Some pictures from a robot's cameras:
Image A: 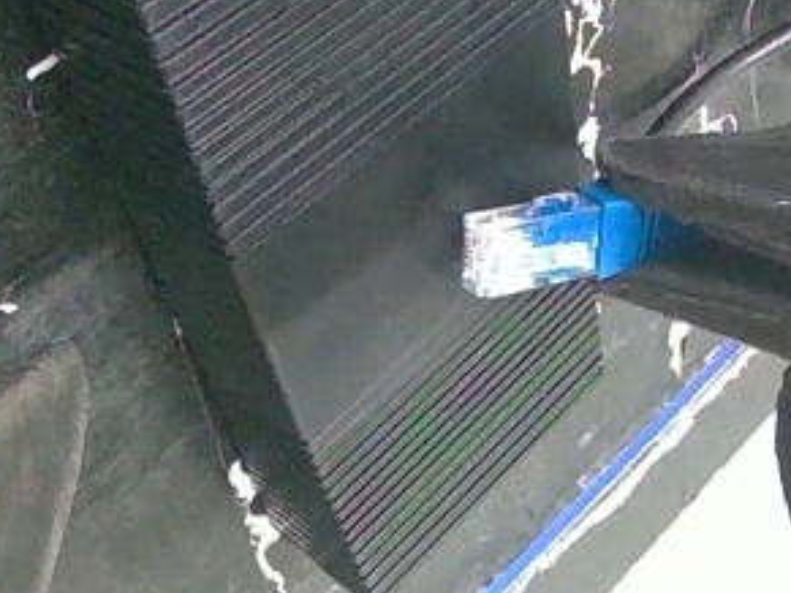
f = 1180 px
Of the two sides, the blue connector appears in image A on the right.
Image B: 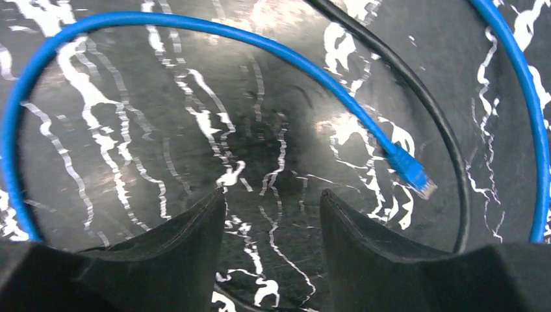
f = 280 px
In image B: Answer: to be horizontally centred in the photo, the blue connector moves left.
